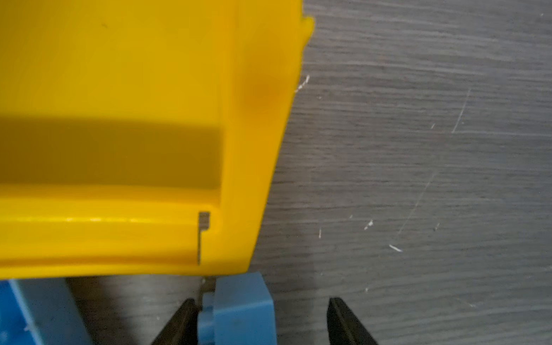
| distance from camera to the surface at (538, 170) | 15 cm |
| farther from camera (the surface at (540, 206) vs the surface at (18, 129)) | the surface at (540, 206) |
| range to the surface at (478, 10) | 15 cm |
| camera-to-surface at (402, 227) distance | 12 cm |
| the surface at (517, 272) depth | 14 cm |
